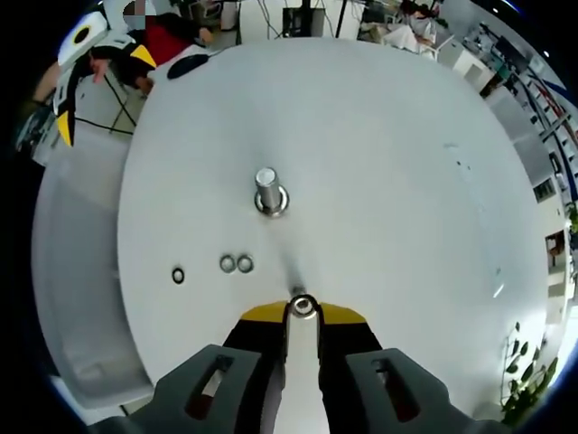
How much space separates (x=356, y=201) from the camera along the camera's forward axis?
8.50 inches

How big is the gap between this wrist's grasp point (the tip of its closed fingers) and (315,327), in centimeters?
7.3

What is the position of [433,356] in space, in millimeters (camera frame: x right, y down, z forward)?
(191, 187, 162)

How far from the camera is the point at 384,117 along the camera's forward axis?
26.0 cm

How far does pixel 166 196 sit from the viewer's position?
21.1cm

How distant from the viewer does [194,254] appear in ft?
0.633

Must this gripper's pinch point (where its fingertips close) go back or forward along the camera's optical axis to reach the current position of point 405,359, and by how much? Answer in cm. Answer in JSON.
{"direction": "back", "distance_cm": 7.5}

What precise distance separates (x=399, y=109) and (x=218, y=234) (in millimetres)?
358

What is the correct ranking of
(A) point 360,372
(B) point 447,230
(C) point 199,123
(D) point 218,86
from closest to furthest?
(A) point 360,372, (B) point 447,230, (C) point 199,123, (D) point 218,86

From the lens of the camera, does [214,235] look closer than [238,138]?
Yes

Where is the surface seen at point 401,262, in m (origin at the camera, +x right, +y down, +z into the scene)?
(0.124, 0.048, 0.198)

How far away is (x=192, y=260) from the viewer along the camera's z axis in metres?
0.191

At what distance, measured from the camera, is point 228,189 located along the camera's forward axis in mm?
215

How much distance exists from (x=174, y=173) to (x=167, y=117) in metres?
0.141

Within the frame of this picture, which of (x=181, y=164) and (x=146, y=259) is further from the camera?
(x=181, y=164)

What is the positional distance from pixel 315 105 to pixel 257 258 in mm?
238

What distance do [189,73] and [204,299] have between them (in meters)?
0.471

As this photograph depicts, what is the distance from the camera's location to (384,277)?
0.193m

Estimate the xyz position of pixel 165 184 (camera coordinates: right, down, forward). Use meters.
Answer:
(-0.178, -0.050, 0.215)

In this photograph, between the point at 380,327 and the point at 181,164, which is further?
the point at 181,164

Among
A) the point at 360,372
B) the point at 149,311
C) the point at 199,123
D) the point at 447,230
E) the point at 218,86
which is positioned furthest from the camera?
the point at 218,86

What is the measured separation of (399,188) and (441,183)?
3.54 inches

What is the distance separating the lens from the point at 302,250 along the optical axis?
7.82 inches

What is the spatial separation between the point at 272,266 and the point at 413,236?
0.567 feet

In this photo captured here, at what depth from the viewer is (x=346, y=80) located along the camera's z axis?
0.935ft

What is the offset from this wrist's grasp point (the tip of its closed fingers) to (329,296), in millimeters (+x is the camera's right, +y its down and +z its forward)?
(30, 16, 61)

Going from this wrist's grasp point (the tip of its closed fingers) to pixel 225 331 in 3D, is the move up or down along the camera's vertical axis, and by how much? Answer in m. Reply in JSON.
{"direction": "down", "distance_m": 0.056}
